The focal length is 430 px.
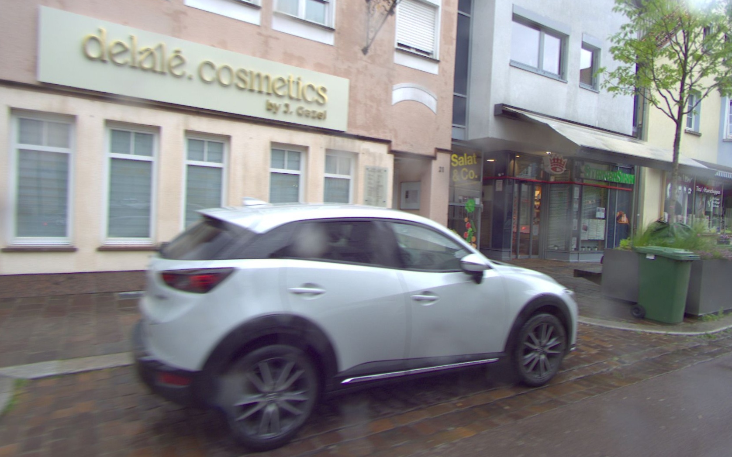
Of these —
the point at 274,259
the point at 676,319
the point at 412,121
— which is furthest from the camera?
the point at 412,121

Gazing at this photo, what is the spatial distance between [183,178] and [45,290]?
2492mm

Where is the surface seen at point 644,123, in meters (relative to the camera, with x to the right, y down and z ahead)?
(8.99, -3.26, 14.05)

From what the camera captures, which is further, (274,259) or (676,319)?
(676,319)

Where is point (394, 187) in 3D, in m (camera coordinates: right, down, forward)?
(0.71, -1.03, 11.02)

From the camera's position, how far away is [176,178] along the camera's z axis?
22.8 feet

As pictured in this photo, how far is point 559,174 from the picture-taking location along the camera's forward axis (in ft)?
42.7

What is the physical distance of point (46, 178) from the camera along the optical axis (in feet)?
20.2

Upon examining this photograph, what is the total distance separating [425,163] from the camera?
10020 mm

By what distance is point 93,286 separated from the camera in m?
6.35

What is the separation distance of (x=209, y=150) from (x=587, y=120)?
1038cm

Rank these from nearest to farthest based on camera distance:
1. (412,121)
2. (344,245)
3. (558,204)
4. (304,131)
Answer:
(344,245) → (304,131) → (412,121) → (558,204)

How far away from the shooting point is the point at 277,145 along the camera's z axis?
317 inches

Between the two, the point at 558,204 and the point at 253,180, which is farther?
the point at 558,204

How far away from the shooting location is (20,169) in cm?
594

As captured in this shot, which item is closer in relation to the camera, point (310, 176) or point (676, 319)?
point (676, 319)

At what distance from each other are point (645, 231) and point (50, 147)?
9780 mm

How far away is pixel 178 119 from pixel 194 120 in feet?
0.83

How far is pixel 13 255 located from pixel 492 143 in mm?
10594

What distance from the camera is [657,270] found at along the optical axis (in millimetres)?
6438

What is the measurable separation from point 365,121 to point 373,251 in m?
6.14

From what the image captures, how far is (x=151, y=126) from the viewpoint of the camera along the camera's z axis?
6.81 metres

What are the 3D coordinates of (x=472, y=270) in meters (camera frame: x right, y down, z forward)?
(0.88, 0.33, 3.60)
